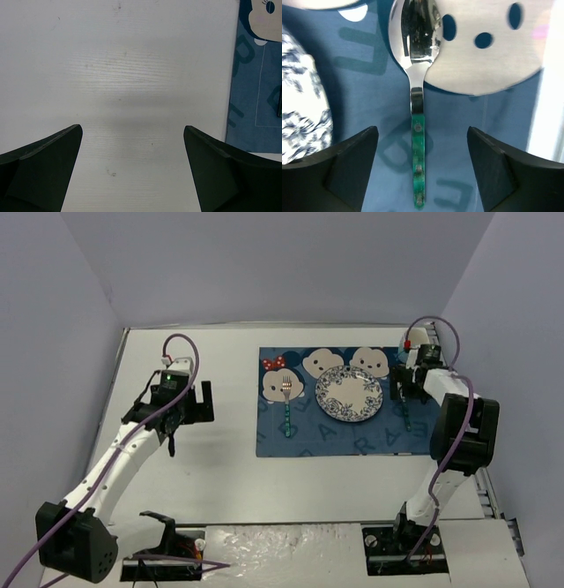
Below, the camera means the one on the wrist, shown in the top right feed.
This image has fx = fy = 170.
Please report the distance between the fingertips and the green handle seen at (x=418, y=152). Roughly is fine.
about 0.03 m
